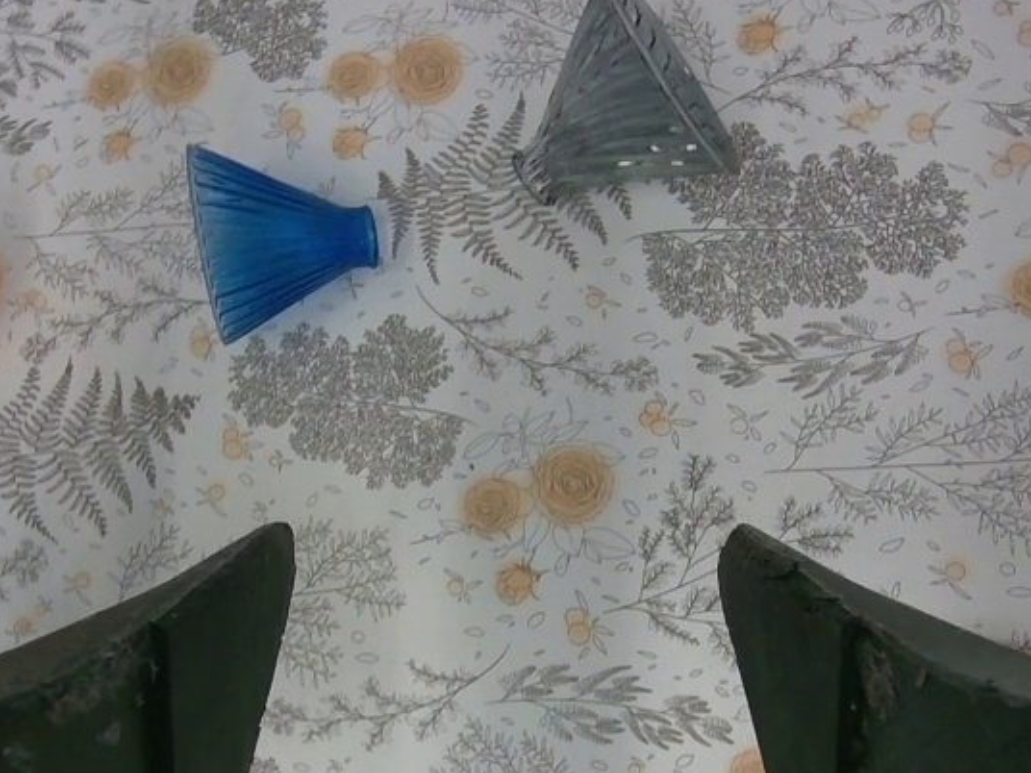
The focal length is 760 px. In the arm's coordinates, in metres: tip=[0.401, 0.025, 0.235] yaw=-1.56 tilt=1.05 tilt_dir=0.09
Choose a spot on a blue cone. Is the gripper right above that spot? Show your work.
Blue cone: pixel (276, 241)
Going straight down, the gripper lands at: (568, 563)
Offset right in the picture ≈ -0.134 m
Offset up in the picture ≈ 0.153 m
Picture right, in the arm's axes = (cos(yaw), sin(yaw)) = (cos(-1.56), sin(-1.56)) = (0.011, -1.000)
Picture up, in the arm's axes = (-sin(yaw), cos(yaw)) = (1.000, 0.011)
Move = offset right · picture right + offset up · picture up = -0.134 · (0.011, -1.000) + 0.153 · (1.000, 0.011) = (0.152, 0.136) m
Target = tip + move = (0.401, 0.025) + (0.152, 0.136) = (0.553, 0.161) m
Length of the move = √(0.152² + 0.136²) = 0.204 m
Lined up (within 0.02 m)? 0.204 ≥ 0.02, so no
